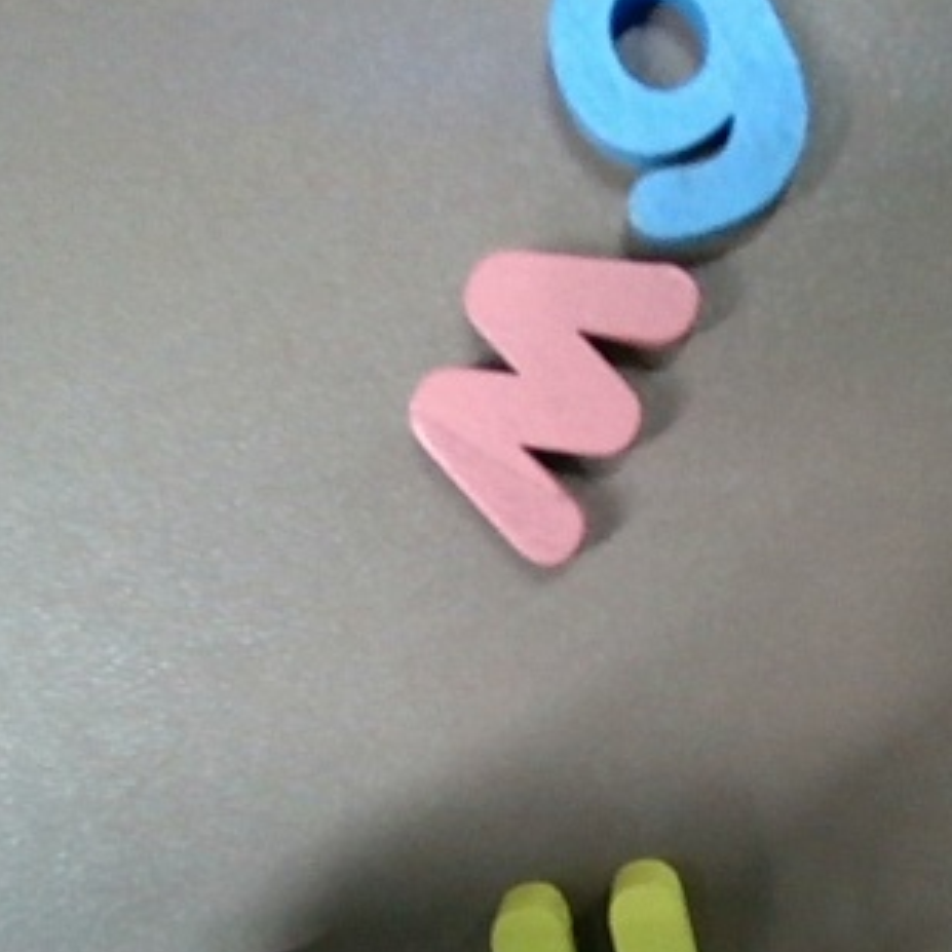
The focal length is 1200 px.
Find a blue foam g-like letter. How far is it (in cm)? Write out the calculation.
Location: (722, 137)
Endpoints: (581, 124), (782, 24)
Size in the image = √((782 - 581)² + (124 - 24)²) = 225 px
True size ≈ 2.4 cm
Distance = focal length · true size / size in the image = 1200 · 2.4 / 225 = 12.8 cm
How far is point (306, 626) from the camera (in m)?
0.144
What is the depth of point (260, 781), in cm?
14.7
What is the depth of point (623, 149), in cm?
12.8
